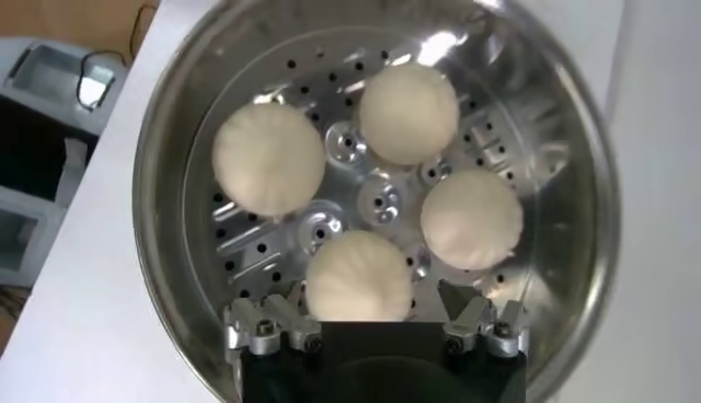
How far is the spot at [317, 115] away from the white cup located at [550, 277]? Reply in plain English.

I can't see the white cup here.

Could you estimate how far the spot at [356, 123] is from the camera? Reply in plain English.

Around 0.280 m.

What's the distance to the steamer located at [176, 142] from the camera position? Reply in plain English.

About 0.212 m.

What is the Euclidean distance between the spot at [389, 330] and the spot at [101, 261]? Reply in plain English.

approx 0.342 m

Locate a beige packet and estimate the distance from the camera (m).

I don't see any beige packet in this image.

